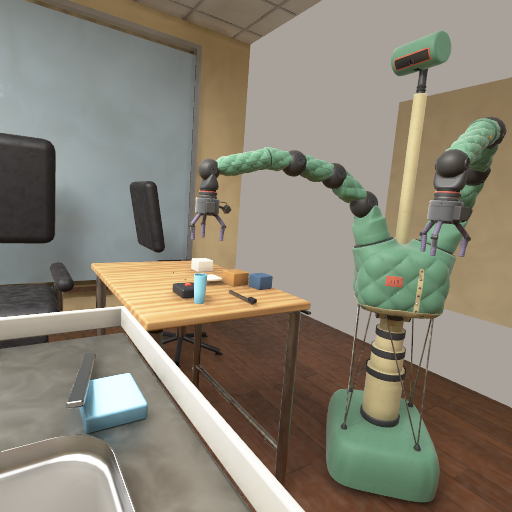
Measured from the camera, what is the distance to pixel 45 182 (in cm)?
213.1

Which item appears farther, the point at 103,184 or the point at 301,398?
the point at 103,184

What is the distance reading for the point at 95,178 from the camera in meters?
2.860

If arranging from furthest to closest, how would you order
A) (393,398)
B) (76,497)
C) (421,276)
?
(393,398)
(421,276)
(76,497)

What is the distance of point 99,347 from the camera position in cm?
62.9

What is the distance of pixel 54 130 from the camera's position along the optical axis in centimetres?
265.4

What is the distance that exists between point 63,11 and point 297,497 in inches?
135.04

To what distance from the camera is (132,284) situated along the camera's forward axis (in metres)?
1.342

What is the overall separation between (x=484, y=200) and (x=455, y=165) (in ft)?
12.622

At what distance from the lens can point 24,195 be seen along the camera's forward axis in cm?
209.3

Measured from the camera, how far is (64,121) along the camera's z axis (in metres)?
2.680

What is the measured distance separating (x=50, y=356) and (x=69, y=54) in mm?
2841

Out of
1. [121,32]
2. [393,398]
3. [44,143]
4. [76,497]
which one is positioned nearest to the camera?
[76,497]

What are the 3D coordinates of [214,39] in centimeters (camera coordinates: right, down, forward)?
(-38.7, -201.7, 329.0)

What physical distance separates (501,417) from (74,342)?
7.939 ft

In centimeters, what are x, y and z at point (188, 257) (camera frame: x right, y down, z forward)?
(-65.0, 1.4, 340.2)

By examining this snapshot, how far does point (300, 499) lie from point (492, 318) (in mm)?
3665

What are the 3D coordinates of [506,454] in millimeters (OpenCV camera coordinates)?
(1242, 984, 1750)

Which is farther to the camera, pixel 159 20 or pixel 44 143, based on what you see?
pixel 159 20

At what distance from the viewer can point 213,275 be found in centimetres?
149.5

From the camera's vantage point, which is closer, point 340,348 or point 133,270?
point 133,270

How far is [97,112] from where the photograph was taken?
2792 mm

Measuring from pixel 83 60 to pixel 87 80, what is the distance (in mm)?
140
